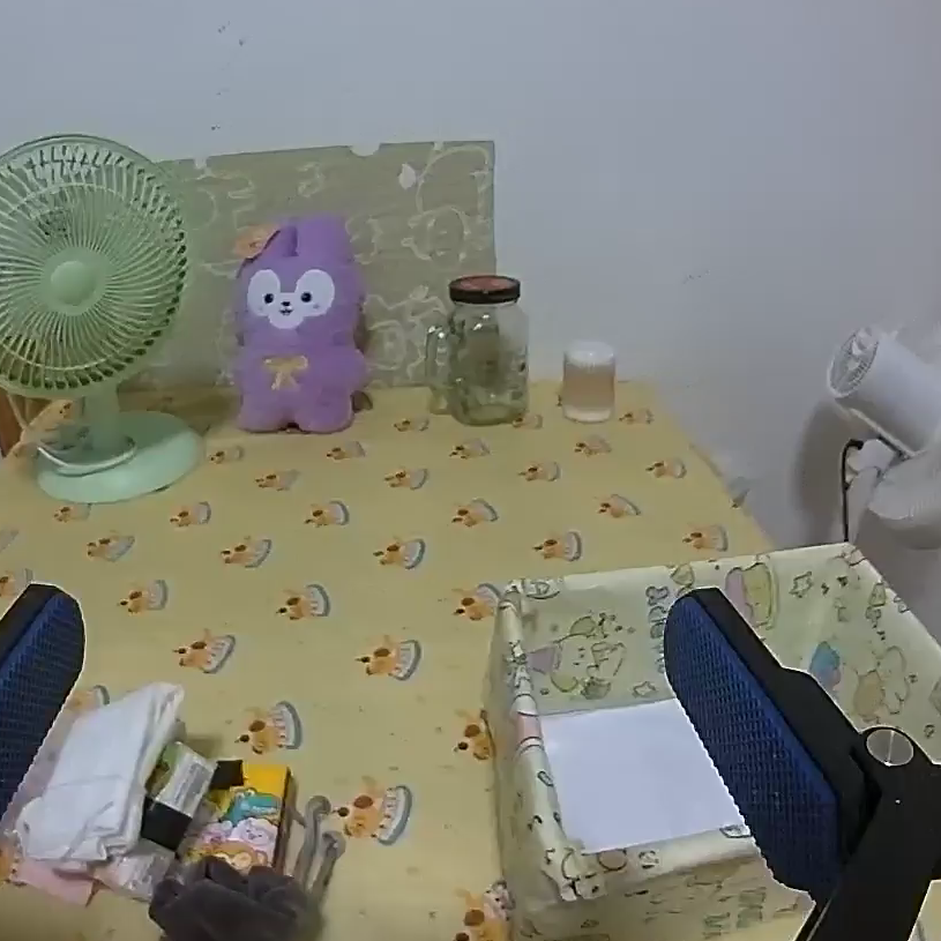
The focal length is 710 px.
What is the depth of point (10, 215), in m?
0.474
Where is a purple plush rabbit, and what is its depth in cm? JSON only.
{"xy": [297, 291], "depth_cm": 70.5}
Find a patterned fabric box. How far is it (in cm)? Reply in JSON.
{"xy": [580, 640], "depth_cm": 31.4}
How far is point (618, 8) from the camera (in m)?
0.660
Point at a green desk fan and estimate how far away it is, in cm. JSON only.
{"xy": [60, 254], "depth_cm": 49.1}
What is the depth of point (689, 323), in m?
0.785
